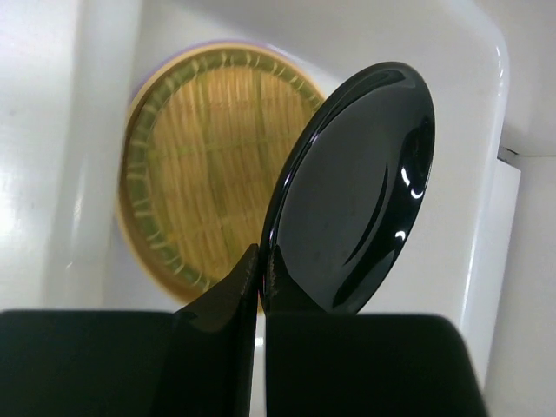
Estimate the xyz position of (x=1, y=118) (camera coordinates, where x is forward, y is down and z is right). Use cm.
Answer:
(19.3, -5.3, -15.8)

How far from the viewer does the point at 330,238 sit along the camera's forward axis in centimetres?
18.6

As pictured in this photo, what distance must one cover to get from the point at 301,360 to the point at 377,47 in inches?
11.89

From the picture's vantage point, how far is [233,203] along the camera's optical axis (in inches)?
9.79

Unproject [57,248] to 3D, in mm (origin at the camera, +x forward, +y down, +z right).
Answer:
(216, 23, -140)

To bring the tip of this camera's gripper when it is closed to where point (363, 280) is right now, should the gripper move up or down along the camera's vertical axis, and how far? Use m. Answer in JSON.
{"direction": "down", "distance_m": 0.027}

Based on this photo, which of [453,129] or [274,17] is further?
[453,129]

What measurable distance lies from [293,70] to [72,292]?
224mm

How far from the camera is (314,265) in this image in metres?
0.182

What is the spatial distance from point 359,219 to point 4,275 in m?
0.213

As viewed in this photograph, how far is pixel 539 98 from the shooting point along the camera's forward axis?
41.7cm

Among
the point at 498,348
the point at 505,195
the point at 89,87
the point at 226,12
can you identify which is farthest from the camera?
the point at 498,348

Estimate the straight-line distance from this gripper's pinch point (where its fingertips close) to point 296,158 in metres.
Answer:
0.044

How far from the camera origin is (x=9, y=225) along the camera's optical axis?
0.655 ft

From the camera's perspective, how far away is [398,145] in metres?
0.199

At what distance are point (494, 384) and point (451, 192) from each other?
1.847 ft

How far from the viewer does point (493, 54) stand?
273mm

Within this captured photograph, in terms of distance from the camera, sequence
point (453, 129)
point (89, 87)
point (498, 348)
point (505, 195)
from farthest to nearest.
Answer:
point (498, 348)
point (505, 195)
point (453, 129)
point (89, 87)

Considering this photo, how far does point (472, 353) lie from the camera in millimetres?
593

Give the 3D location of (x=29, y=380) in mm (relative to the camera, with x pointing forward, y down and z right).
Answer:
(30, 15, -22)

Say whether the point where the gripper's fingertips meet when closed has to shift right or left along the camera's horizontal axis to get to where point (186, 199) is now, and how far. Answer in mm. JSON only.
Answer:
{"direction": "left", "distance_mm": 53}

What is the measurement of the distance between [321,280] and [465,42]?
219 mm

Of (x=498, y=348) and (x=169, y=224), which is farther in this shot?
(x=498, y=348)

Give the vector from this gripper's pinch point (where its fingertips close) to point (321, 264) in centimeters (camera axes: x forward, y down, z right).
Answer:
(3.8, 1.2, 3.0)

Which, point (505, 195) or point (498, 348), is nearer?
point (505, 195)

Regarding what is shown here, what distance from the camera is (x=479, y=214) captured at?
286mm

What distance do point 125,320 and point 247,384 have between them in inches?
1.71
